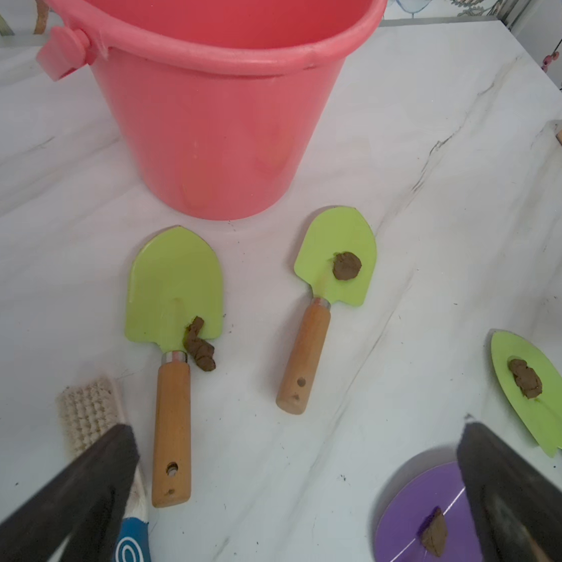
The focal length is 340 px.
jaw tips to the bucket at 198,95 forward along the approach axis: 0.124 meters
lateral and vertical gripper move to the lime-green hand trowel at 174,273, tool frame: 0.104 meters to the left, then 0.054 meters down
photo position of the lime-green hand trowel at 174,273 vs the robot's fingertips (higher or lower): higher
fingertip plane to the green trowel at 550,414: 0.143 meters
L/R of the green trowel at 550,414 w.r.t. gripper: right
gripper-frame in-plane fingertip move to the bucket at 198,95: 0.051 meters to the left, then 0.077 meters up
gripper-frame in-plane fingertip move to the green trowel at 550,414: 0.221 meters to the right, then 0.165 meters down
